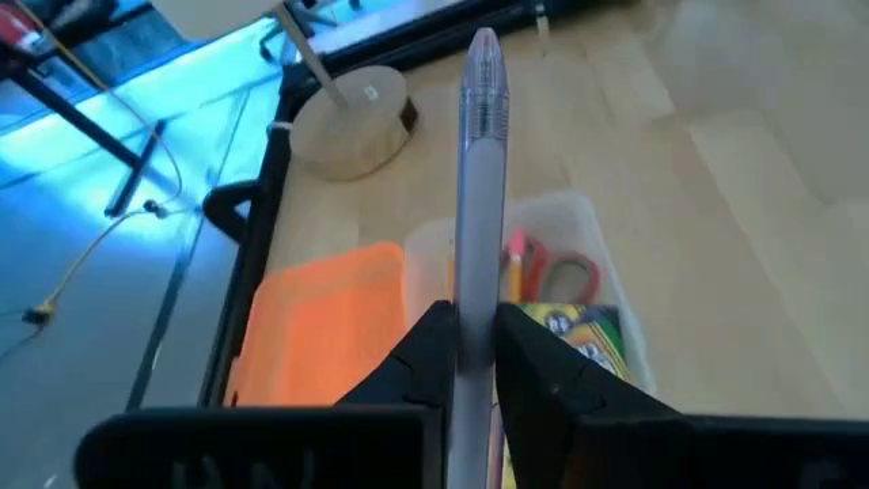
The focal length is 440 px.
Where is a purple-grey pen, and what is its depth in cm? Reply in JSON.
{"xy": [484, 106], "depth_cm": 10.0}
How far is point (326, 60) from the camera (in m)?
0.56
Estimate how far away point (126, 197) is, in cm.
240.4
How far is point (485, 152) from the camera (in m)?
0.10
